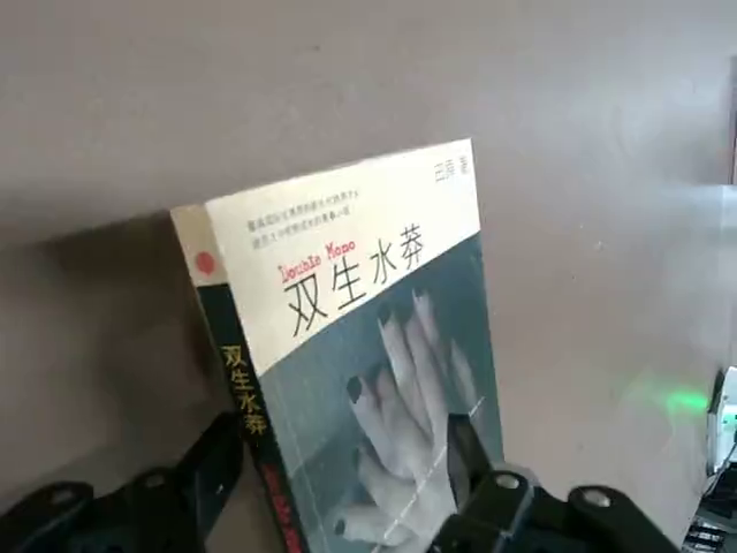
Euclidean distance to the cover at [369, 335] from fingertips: 0.034 meters
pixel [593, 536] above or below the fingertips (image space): below
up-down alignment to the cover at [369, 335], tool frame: 0.029 meters up
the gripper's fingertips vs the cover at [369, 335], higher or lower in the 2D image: lower
